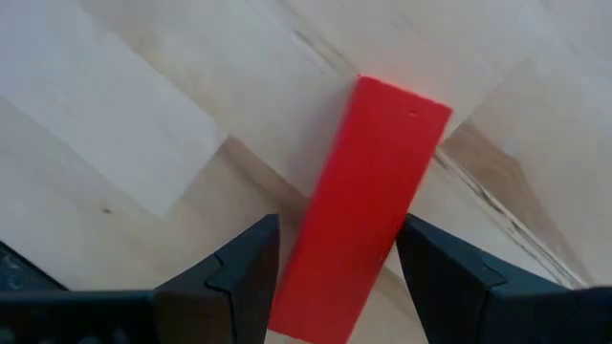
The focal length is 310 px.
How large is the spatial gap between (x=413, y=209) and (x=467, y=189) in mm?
20

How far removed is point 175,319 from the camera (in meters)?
0.040

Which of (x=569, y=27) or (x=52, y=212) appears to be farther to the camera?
(x=52, y=212)

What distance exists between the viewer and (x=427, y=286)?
3.25 inches

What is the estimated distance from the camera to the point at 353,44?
0.102 m

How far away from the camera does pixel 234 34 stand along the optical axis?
4.06 inches

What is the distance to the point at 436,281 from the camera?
0.078 meters

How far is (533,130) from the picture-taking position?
4.13 inches

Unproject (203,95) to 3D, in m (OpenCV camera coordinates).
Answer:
(-0.038, -0.027, 0.108)

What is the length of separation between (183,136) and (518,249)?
5.13 inches

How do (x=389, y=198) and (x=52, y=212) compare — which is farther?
(x=52, y=212)

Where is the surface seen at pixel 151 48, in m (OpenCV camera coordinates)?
(-0.055, -0.043, 0.105)

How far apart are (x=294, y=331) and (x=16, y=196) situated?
0.119 m

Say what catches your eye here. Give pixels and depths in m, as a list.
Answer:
- red block (368, 206): 0.097 m

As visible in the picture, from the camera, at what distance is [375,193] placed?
0.316 ft

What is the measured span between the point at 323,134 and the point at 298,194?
0.078 ft

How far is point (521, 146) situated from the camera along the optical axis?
0.106m
